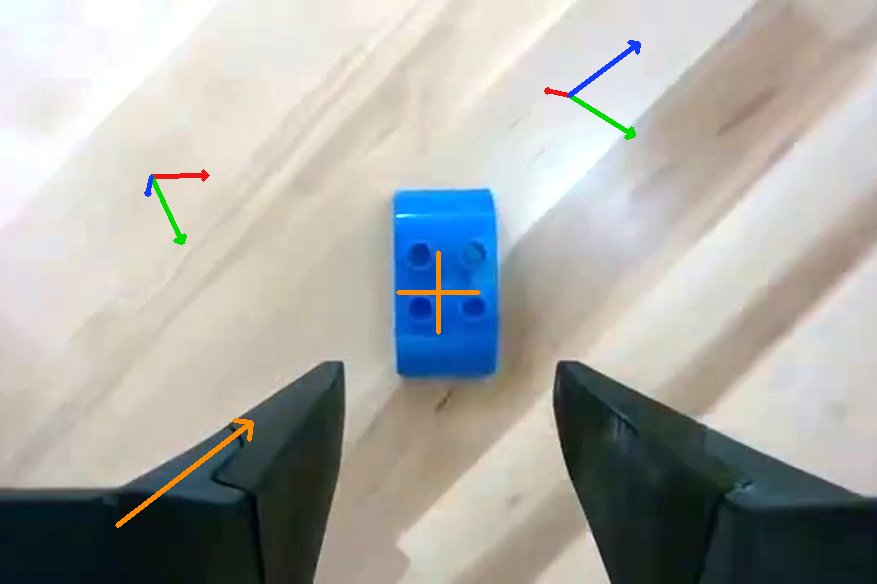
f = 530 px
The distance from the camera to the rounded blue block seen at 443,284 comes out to 163 mm.
